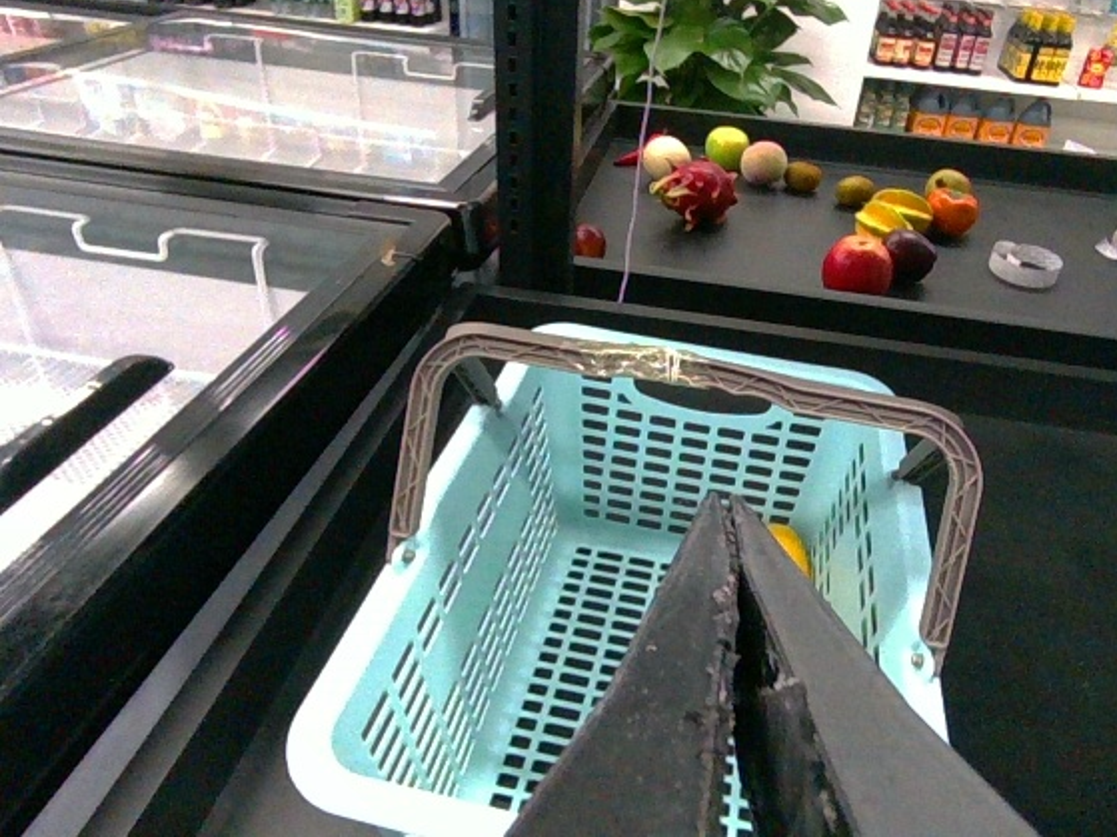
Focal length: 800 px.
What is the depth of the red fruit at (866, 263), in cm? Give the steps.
Actual size ≈ 9.4 cm
Opposite edges: (824, 260), (892, 266)
Size in pixels = sqrt((892 - 824)^2 + (266 - 260)^2) = 68 px
Depth = focal length * actual size / size in pixels = 800 * 9.4 / 68 = 110.6 cm
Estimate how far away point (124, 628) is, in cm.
45.8
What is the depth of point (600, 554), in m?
0.703
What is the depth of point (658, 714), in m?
0.065
